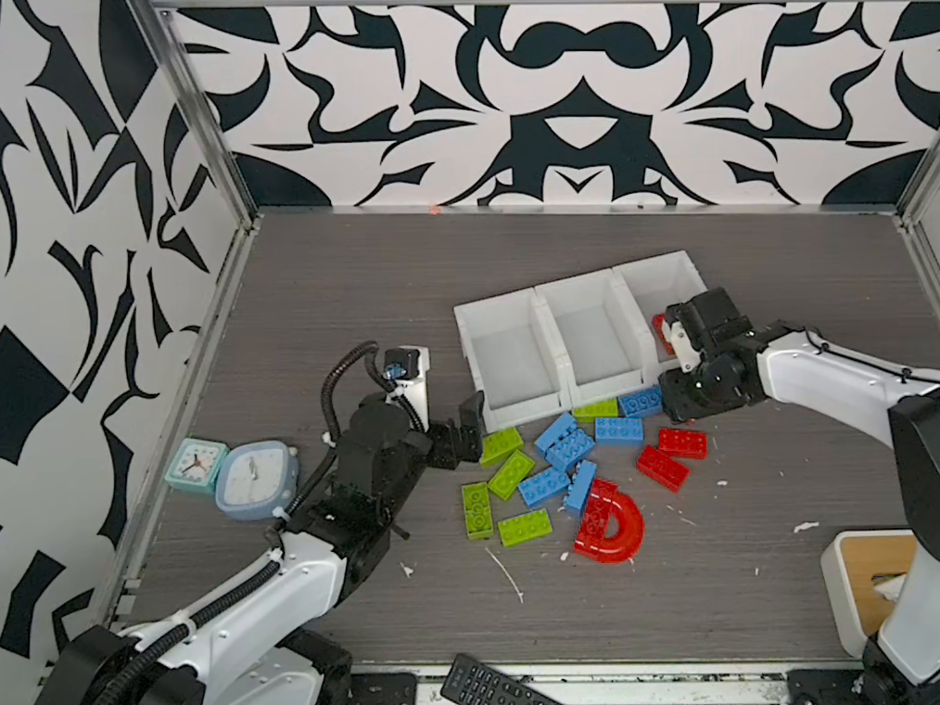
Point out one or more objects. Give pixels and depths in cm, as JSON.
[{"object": "blue lego brick slim", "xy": [583, 472], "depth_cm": 90.6}, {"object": "red arch lego piece", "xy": [611, 528], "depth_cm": 88.5}, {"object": "blue lego brick", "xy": [538, 488], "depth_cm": 90.4}, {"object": "blue lego brick large", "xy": [565, 442], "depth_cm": 93.1}, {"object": "black remote control", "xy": [488, 692], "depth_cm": 75.4}, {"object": "small teal alarm clock", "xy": [197, 465], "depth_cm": 91.6}]
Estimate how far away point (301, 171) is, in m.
1.219
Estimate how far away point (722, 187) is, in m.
1.259
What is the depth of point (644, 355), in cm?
97.9
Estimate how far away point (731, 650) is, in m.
0.805
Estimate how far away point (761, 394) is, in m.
0.710
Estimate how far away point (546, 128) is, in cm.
116.3
